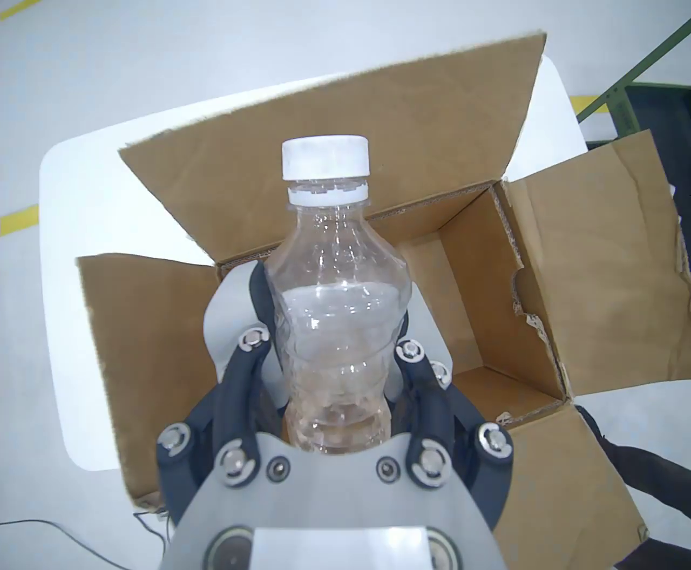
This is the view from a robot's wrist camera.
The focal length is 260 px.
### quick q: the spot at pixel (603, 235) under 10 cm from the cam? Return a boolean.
false

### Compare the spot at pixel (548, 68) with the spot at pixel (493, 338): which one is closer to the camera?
the spot at pixel (493, 338)

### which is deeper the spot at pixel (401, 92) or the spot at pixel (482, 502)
the spot at pixel (401, 92)

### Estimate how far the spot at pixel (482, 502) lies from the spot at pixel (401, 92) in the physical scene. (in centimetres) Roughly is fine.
21 cm

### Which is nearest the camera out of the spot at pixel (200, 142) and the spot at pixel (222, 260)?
the spot at pixel (200, 142)

